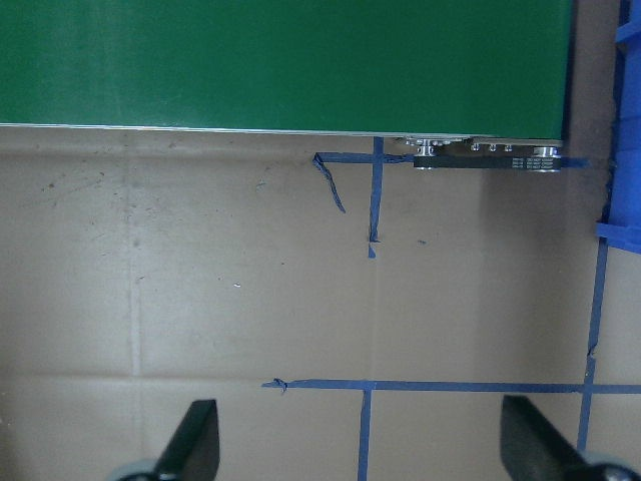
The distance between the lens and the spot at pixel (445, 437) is 50.7 cm.
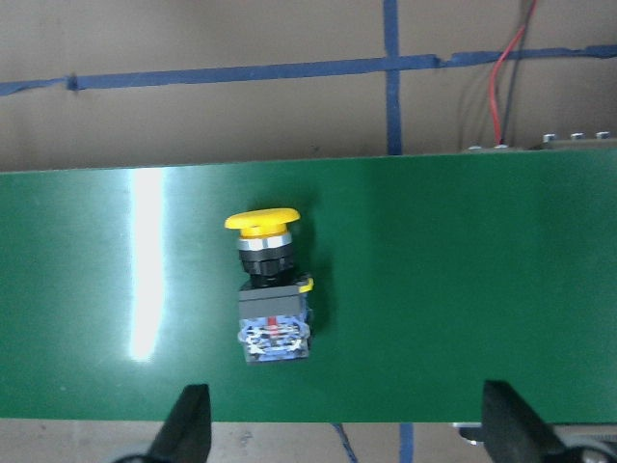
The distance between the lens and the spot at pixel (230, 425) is 33.6 cm.
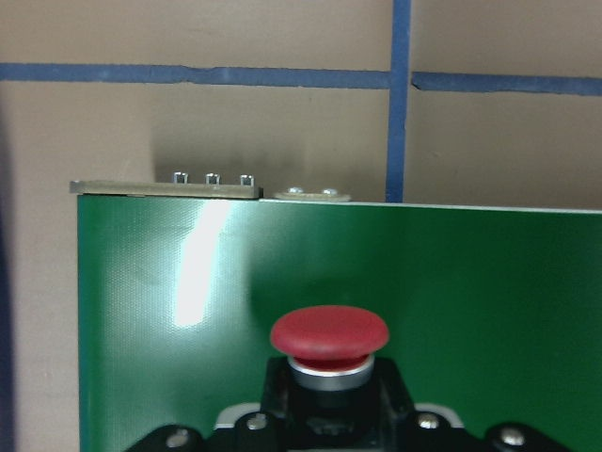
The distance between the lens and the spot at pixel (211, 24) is 24.5 cm.
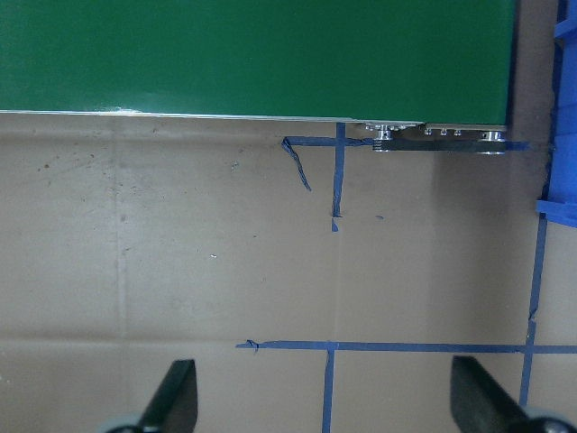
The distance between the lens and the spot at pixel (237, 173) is 47.3 cm.
